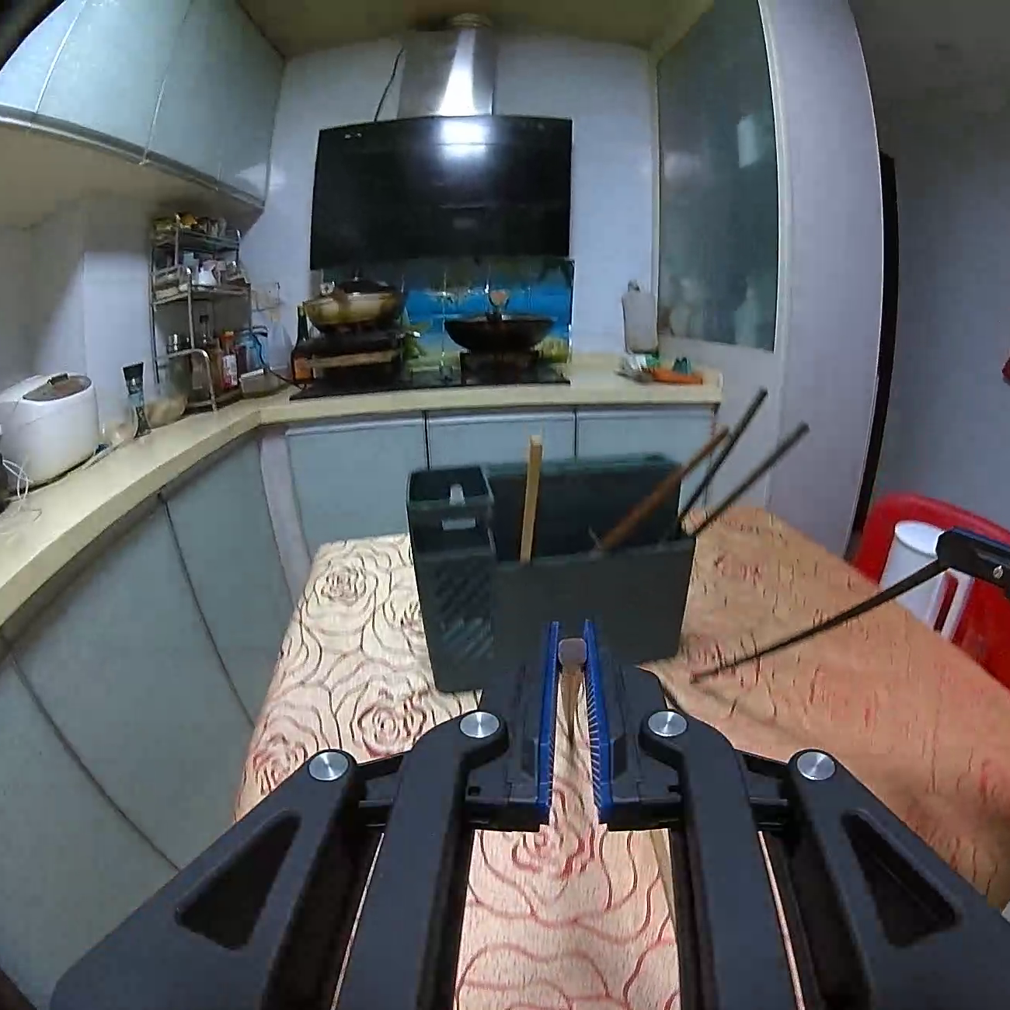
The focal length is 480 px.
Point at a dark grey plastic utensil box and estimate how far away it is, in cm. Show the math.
Pixel: (489, 608)
Edges: (419, 588), (693, 543)
Apparent span = sqrt((693 - 419)^2 + (588 - 543)^2) = 278 px
Physical span ≈ 20.2 cm
Distance from the camera = focal length * physical span / apparent span = 480 * 20.2 / 278 = 34.9 cm
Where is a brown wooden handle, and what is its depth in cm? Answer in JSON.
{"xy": [618, 534], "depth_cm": 33.1}
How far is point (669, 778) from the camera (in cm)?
6.9
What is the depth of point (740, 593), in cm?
49.5
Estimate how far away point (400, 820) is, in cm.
5.5
